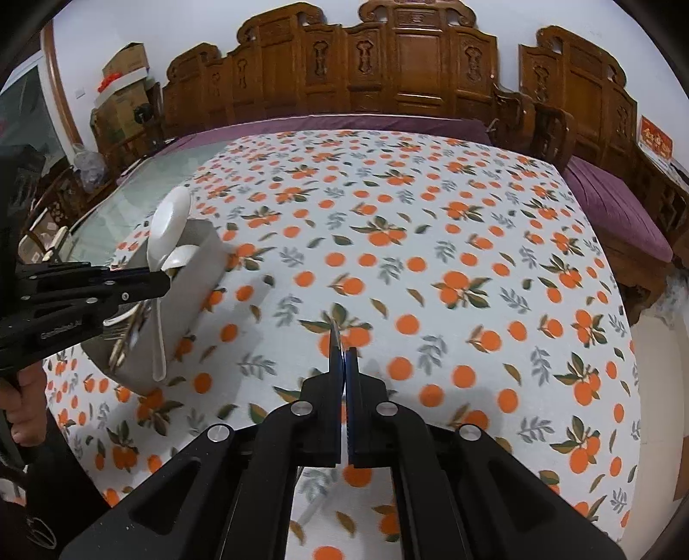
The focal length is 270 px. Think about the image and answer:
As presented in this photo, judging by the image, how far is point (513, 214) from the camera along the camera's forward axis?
31.4 centimetres

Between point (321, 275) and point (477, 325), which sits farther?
point (321, 275)

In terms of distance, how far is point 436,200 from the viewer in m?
0.342

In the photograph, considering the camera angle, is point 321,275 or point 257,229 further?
point 257,229

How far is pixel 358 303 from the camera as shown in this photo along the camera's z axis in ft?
0.819

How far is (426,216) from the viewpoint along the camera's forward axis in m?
0.320

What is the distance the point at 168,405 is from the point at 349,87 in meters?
1.319

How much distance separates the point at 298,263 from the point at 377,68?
1145 millimetres

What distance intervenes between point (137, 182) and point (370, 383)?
0.983 meters

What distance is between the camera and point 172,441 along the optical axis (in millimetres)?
175

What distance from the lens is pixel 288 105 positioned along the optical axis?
1.104m

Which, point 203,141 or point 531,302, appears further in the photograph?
point 203,141

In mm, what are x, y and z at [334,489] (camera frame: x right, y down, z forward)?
(-6, 142, 151)

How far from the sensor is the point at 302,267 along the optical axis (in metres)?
0.286

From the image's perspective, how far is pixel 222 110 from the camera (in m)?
1.212

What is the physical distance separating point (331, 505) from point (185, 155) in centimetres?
93.5

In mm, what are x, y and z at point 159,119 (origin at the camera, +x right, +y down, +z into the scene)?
(-1358, -1269, 1293)
